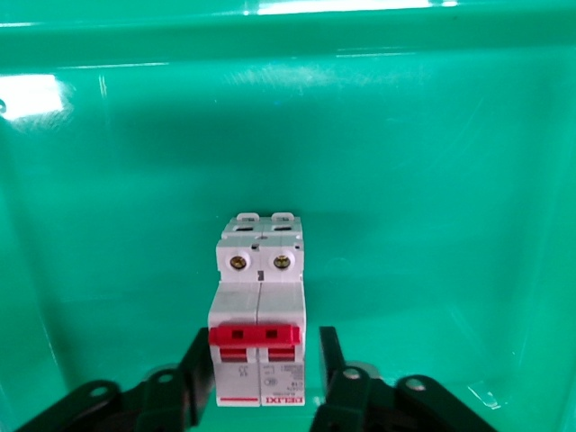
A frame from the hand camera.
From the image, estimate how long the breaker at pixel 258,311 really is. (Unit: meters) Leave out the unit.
0.087

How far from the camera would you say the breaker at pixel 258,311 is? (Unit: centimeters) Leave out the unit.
13.1

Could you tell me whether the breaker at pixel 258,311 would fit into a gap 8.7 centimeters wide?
Yes.

